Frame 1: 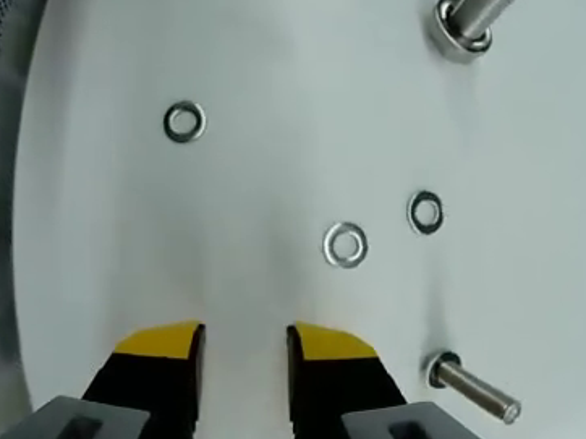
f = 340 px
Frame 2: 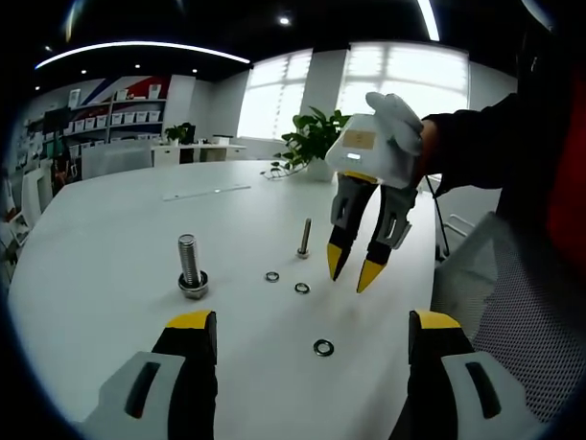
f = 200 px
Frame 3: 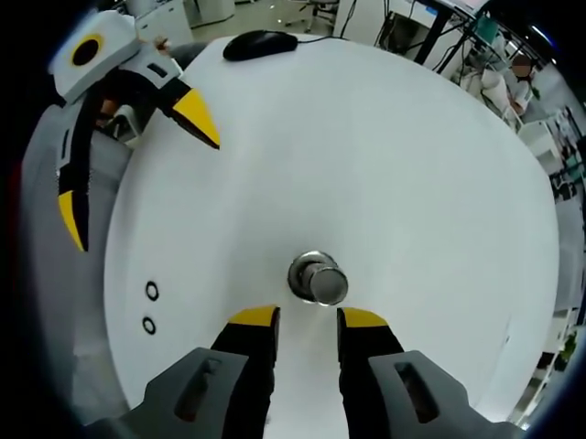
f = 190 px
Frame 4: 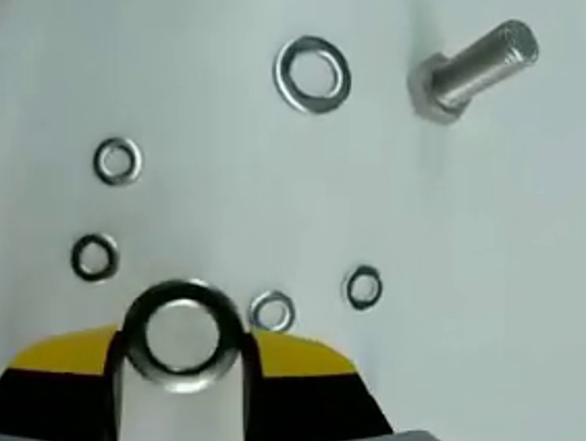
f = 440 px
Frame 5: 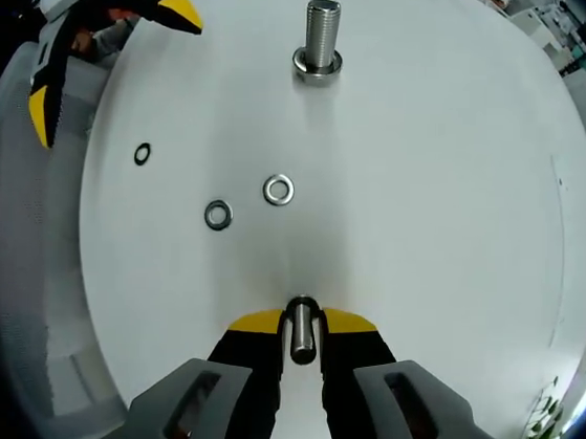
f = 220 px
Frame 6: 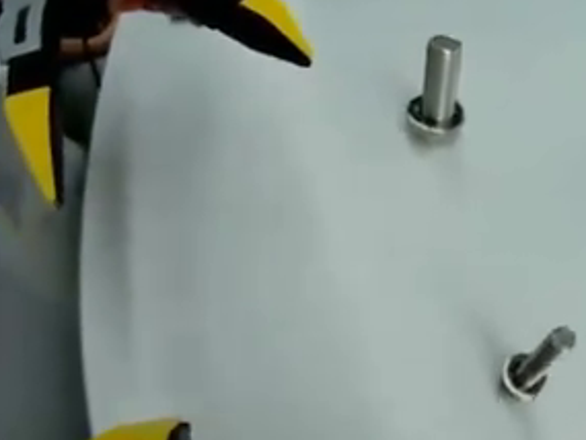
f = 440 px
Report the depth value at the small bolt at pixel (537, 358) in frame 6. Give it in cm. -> Estimated at 13.1cm.
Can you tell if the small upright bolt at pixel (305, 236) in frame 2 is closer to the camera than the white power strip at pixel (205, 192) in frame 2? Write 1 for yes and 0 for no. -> 1
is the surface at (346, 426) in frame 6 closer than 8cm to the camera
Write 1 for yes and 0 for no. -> 0
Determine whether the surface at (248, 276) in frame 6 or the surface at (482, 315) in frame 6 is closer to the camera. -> The surface at (482, 315) in frame 6 is nearer.
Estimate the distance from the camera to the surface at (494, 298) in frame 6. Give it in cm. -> 19.1cm from the camera.
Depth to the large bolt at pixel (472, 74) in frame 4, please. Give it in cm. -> Looks like 16.7cm.
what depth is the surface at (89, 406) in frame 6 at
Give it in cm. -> Maybe 19.7cm.
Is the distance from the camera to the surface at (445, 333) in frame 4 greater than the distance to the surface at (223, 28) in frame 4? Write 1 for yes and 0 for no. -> 1
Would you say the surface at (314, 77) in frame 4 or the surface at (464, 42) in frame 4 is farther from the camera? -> It's the surface at (464, 42) in frame 4.
